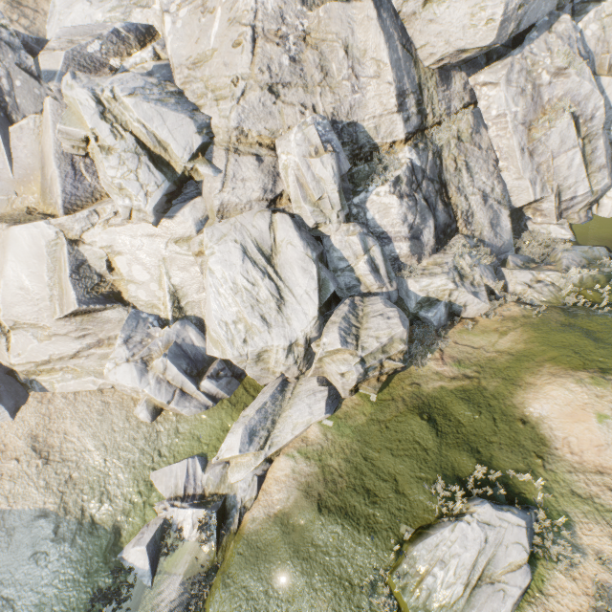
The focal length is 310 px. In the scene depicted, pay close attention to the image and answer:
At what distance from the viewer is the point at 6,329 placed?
1280cm

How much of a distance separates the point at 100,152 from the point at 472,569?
58.2ft

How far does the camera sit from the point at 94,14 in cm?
1650

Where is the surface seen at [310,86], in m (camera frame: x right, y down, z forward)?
(0.18, -8.99, 12.54)

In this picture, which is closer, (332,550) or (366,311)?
(332,550)

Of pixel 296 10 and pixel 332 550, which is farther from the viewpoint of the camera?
pixel 296 10

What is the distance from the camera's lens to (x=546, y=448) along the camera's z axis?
8.98 meters

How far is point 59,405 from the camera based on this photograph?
12828 mm

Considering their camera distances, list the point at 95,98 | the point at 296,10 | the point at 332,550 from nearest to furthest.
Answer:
1. the point at 332,550
2. the point at 95,98
3. the point at 296,10

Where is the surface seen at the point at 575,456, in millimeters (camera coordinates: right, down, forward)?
(7594, 4249, 8633)

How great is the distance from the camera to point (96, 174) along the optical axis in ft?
42.5

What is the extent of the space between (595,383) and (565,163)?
10319 millimetres

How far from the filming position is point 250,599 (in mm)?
8359

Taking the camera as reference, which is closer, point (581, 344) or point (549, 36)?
point (581, 344)

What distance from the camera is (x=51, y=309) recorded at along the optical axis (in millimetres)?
12797

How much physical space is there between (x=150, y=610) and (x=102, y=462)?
16.7 feet

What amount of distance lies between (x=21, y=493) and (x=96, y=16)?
2301 cm

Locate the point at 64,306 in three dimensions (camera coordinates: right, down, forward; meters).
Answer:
(-10.05, 0.02, 12.73)

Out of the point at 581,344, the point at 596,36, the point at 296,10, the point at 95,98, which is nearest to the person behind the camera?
the point at 581,344

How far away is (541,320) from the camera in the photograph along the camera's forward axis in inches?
457

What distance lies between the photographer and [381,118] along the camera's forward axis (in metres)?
12.7

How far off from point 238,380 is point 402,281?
8.26 m

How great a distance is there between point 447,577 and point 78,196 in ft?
58.7
